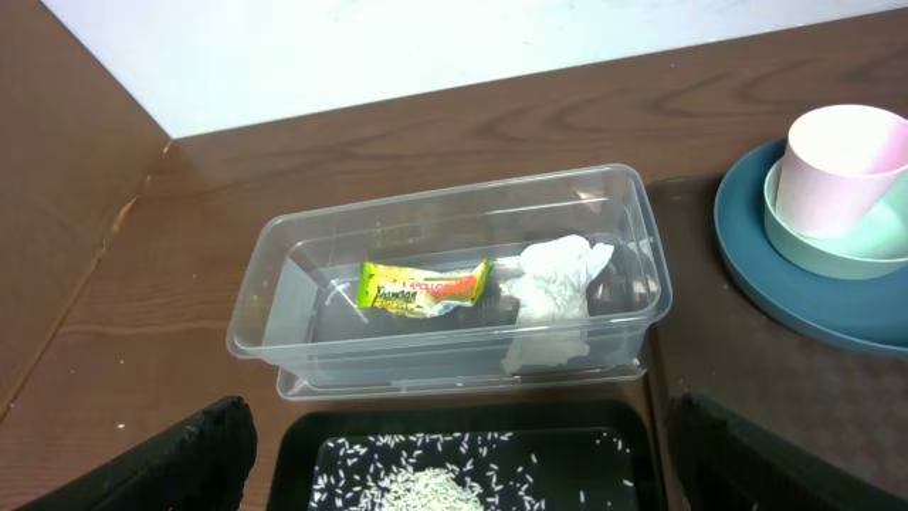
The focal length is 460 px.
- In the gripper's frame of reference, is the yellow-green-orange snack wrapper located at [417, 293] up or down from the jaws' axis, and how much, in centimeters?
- Down by 14.4 centimeters.
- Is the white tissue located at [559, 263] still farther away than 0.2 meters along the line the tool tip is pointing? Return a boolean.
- True
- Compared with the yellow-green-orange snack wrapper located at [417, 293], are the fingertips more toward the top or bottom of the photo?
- Bottom.
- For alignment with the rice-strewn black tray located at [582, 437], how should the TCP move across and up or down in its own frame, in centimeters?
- Right by 9.4 centimeters; down by 19.9 centimeters.
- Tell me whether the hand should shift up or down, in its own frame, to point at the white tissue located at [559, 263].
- Down.
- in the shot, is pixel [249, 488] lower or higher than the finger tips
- Lower.
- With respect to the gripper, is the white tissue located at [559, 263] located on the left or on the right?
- Right.
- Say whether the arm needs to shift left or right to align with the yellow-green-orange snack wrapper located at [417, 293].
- Left.
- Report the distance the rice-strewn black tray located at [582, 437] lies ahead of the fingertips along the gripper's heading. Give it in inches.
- About 7.0 inches.
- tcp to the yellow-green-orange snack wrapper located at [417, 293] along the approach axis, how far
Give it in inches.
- About 11.6 inches.
